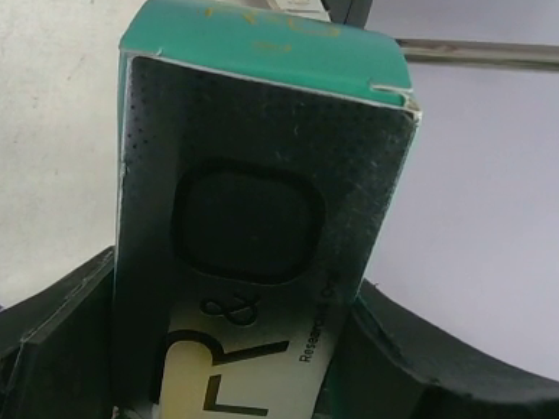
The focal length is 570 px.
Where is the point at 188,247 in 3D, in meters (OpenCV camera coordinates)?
(-0.016, 0.007, 0.102)

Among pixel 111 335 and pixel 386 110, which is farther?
pixel 111 335

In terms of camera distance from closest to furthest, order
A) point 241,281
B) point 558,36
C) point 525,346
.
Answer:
point 241,281, point 558,36, point 525,346

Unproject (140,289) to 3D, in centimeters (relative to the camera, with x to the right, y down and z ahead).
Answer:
(-2.7, 1.5, 10.8)

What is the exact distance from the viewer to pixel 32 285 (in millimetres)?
398

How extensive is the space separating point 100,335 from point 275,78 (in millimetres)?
66

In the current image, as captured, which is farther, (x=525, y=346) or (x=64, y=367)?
(x=525, y=346)

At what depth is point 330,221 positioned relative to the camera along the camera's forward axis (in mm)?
98

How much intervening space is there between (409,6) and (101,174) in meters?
0.47

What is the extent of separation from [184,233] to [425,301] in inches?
28.08

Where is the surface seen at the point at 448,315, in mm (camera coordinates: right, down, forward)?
(220, 139, 761)

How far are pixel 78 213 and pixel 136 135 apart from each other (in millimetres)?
360

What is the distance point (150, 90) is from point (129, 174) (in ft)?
0.05

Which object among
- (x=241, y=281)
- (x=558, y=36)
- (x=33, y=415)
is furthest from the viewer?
(x=558, y=36)

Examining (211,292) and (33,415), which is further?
(211,292)

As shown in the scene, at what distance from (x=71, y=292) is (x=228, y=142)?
44mm

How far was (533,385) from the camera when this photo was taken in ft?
0.22

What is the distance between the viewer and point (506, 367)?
7.9 centimetres

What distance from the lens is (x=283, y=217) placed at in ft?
0.32

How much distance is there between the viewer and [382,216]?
9.7 centimetres

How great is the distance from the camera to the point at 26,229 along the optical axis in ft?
1.26

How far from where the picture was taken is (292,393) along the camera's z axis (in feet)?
0.40

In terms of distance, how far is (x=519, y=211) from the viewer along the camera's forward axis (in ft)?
2.30
